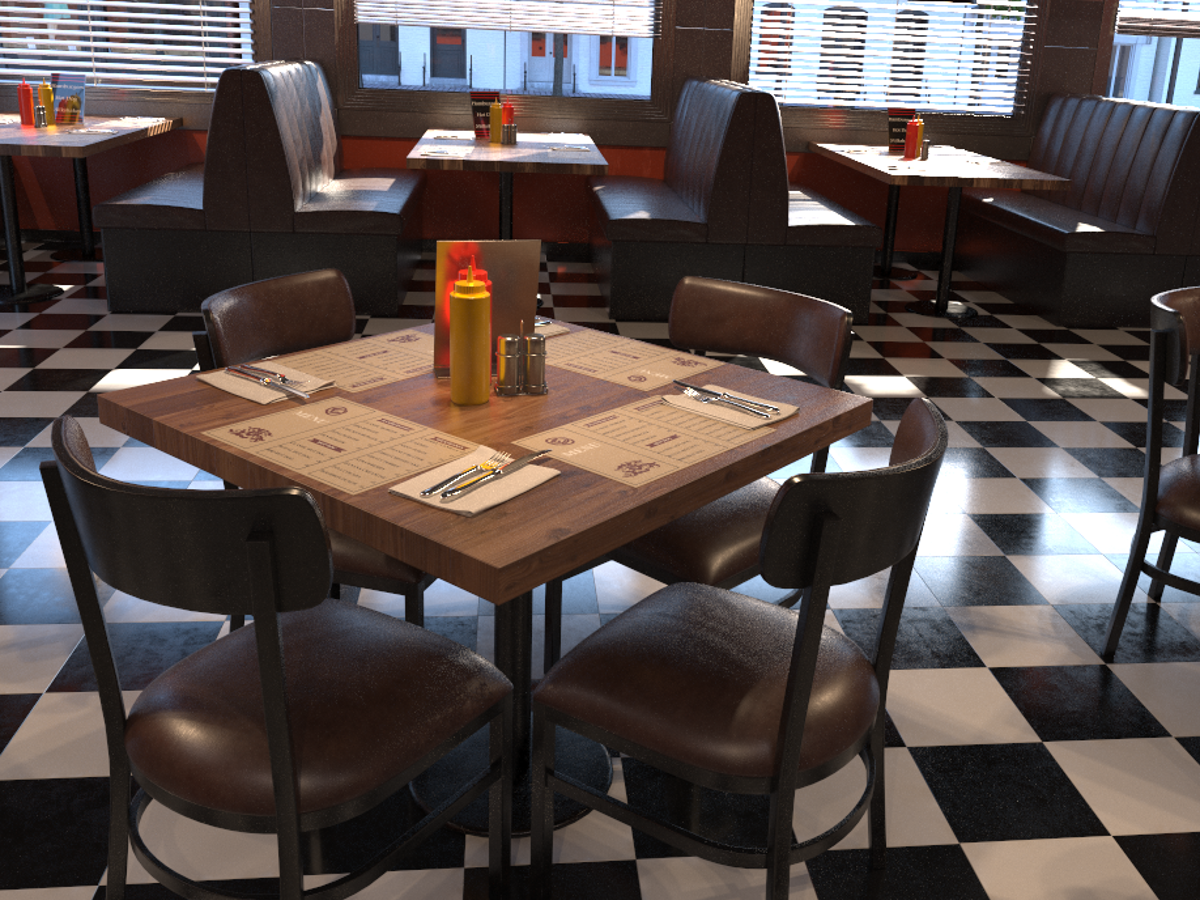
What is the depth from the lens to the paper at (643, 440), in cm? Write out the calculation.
Opposite edges: (515, 442), (770, 428)
Real size across the view ≈ 41.5 cm
Apparent size = √((770 - 515)² + (442 - 428)²) = 255 px
Focal length ≈ 1160 px
Distance from the camera = focal length × real size / apparent size = 1160 × 41.5 / 255 = 188.8 cm
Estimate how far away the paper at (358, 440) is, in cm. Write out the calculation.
Opposite edges: (207, 433), (476, 445)
Real size across the view ≈ 41.9 cm
Apparent size = √((476 - 207)² + (445 - 433)²) = 269 px
Distance from the camera = focal length × real size / apparent size = 1160 × 41.9 / 269 = 180.7 cm
